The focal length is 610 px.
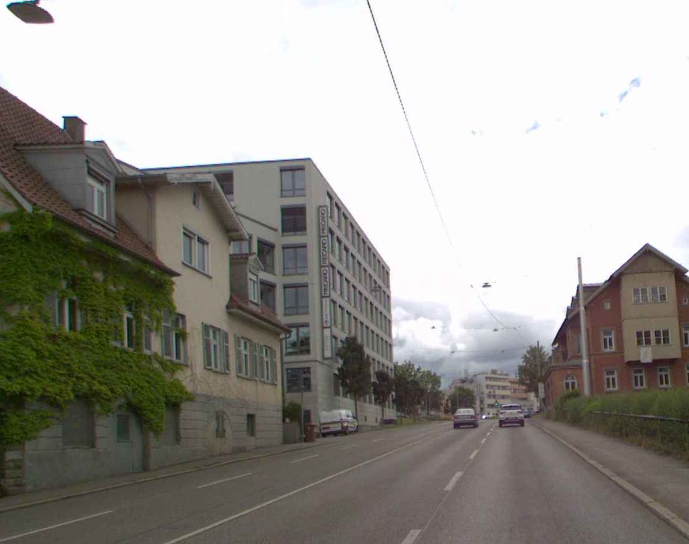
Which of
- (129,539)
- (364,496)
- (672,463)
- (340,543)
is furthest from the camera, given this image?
(672,463)

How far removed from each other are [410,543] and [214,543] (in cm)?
242

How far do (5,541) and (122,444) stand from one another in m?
11.5

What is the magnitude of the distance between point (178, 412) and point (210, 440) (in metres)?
2.60

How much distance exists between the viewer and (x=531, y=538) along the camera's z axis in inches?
238

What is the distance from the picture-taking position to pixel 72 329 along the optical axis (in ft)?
63.1

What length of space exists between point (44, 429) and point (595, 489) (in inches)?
553

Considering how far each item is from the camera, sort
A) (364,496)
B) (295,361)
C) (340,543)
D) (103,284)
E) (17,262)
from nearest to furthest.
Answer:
(340,543), (364,496), (17,262), (103,284), (295,361)

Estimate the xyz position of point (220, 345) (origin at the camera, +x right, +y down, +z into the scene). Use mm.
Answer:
(-4796, 3125, 27100)

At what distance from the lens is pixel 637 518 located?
6.59 metres

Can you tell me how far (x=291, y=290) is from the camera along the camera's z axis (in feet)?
185

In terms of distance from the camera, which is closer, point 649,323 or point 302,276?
point 649,323

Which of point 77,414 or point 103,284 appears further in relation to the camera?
point 103,284

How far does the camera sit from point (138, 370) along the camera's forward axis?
21.4 metres

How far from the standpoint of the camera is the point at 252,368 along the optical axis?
2962 cm

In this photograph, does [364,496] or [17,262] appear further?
[17,262]

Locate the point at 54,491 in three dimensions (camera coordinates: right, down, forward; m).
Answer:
(-6.91, 5.44, 16.50)

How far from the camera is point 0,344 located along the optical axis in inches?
642

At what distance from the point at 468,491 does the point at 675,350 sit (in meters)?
41.8

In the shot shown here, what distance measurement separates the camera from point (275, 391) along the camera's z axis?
105 ft

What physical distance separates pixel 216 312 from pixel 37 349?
1019 centimetres

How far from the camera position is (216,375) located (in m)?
26.3

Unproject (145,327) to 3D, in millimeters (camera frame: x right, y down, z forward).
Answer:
(-6180, 1968, 22213)
